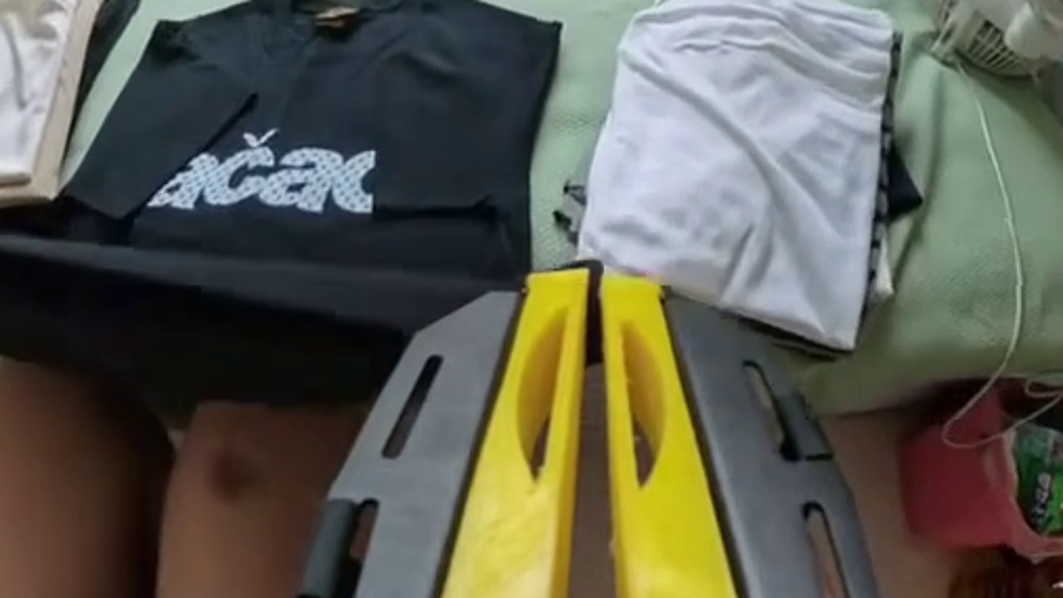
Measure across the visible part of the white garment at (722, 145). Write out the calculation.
Actual size: about 25.4 cm
Edge pixels: (606, 117), (877, 184)
Size in the image = sqrt((877 - 606)^2 + (184 - 117)^2) = 279 px
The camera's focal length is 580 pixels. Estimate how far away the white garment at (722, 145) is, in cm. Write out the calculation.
Distance from the camera = focal length * actual size / size in the image = 580 * 25.4 / 279 = 52.8 cm
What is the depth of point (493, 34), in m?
0.583
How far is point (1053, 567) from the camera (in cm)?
62.1
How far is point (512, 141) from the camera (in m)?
0.512
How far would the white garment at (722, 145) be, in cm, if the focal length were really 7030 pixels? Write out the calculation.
Distance from the camera = focal length * actual size / size in the image = 7030 * 25.4 / 279 = 640.0 cm
